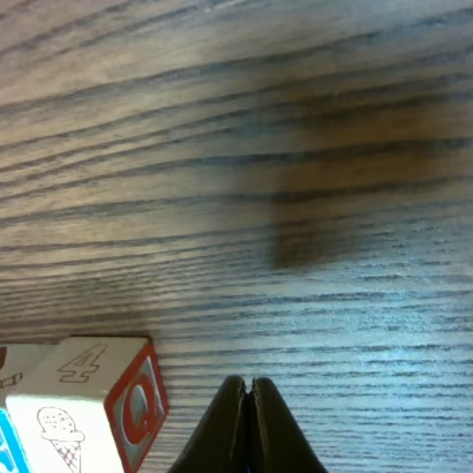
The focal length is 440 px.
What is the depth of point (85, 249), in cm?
12.9
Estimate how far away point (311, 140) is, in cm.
10.4
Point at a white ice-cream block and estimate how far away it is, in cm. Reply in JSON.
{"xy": [86, 404], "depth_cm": 11.0}
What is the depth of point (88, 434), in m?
0.114
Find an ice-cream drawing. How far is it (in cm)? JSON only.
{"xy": [57, 423], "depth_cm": 11.5}
